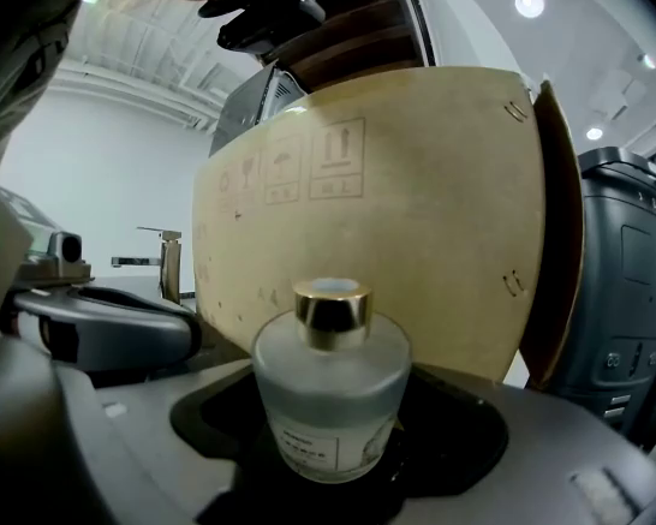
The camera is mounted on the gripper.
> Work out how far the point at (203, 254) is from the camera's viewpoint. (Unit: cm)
28.5 centimetres
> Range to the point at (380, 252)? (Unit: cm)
13.0 centimetres
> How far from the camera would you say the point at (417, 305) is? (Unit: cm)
12.0 centimetres
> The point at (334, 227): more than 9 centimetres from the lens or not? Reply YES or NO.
YES
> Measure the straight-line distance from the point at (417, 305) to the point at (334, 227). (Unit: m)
0.088 metres
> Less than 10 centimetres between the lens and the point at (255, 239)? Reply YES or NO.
NO
